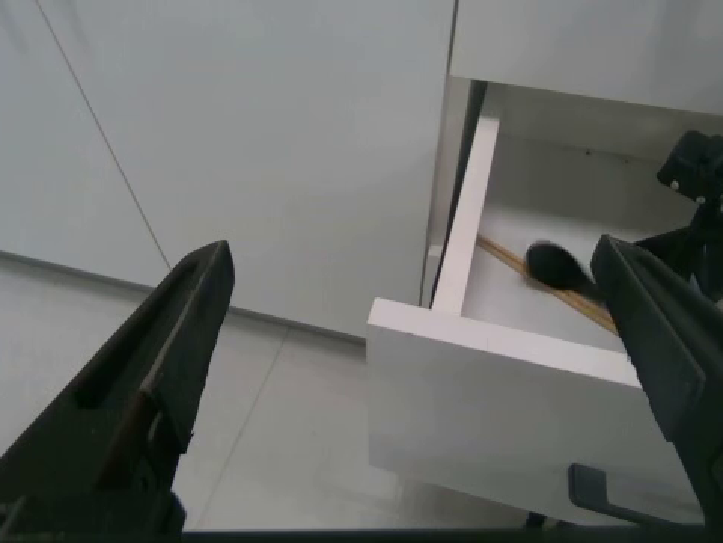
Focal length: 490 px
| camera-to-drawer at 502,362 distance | 9.2 inches |
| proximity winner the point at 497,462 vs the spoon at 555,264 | the point at 497,462 |
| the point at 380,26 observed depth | 14.1 inches |
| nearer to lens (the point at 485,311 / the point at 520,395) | the point at 520,395 |
